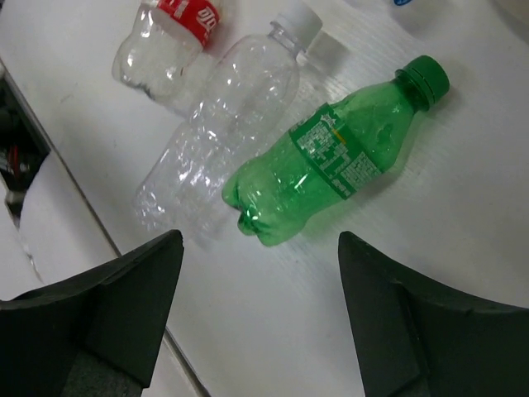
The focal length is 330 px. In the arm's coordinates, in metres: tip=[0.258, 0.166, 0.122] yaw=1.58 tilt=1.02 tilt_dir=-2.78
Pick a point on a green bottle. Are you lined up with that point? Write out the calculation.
Green bottle: pixel (331, 165)
Going straight down, the gripper lands at: (336, 228)
Error right in the picture ≈ 0.014 m
Error up in the picture ≈ 0.039 m
Picture right, in the arm's axes = (cos(yaw), sin(yaw)) = (cos(1.58), sin(1.58)) = (-0.009, 1.000)
Picture up, in the arm's axes = (-sin(yaw), cos(yaw)) = (-1.000, -0.009)
Move = error right · picture right + error up · picture up = 0.014 · (-0.009, 1.000) + 0.039 · (-1.000, -0.009) = (-0.039, 0.014) m
Target = tip + move = (0.258, 0.166) + (-0.039, 0.014) = (0.219, 0.180) m
Distance to move = √((-0.039)² + 0.014²) = 0.041 m
Lined up (within 0.02 m)? 0.041 ≥ 0.02, so no
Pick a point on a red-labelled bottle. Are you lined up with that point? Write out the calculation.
Red-labelled bottle: pixel (169, 41)
Going straight down, the gripper lands at: (336, 228)
Error right in the picture ≈ -0.131 m
Error up in the picture ≈ 0.158 m
Picture right, in the arm's axes = (cos(yaw), sin(yaw)) = (cos(1.58), sin(1.58)) = (-0.009, 1.000)
Picture up, in the arm's axes = (-sin(yaw), cos(yaw)) = (-1.000, -0.009)
Move = error right · picture right + error up · picture up = -0.131 · (-0.009, 1.000) + 0.158 · (-1.000, -0.009) = (-0.157, -0.132) m
Target = tip + move = (0.258, 0.166) + (-0.157, -0.132) = (0.101, 0.034) m
Distance to move = √((-0.157)² + (-0.132)²) = 0.205 m
Lined up (within 0.02 m)? 0.205 ≥ 0.02, so no
